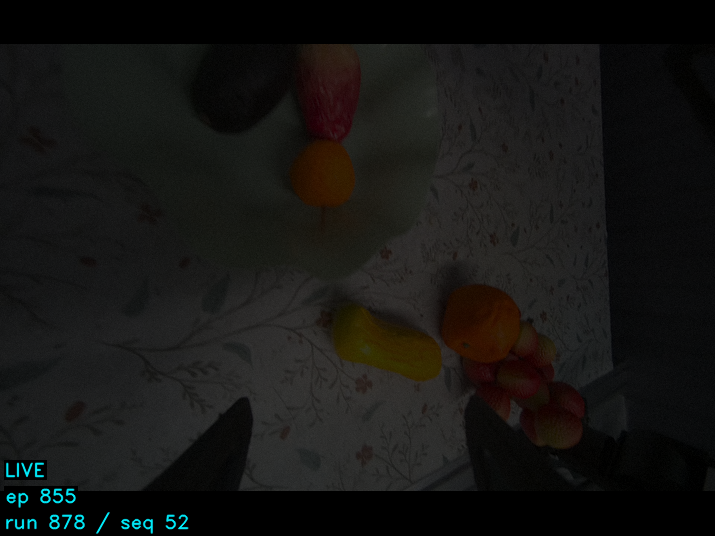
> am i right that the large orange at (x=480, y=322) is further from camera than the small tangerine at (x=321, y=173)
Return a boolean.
True
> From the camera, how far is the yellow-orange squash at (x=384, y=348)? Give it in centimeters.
20.6 centimeters.
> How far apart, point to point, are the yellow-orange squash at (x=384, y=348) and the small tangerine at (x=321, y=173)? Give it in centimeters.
13.7 centimeters.
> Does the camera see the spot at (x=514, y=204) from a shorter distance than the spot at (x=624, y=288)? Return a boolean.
True
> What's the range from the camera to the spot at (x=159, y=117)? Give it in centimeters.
14.4 centimeters.
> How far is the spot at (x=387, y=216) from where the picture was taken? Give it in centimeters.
20.8 centimeters.
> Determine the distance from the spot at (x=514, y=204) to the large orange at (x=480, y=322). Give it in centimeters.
21.6 centimeters.
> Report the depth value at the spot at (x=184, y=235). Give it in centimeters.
12.8 centimeters.
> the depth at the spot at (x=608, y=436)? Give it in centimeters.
35.3 centimeters.
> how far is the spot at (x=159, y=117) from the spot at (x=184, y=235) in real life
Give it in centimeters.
7.2 centimeters.
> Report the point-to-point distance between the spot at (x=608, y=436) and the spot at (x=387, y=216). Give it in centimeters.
44.5 centimeters.
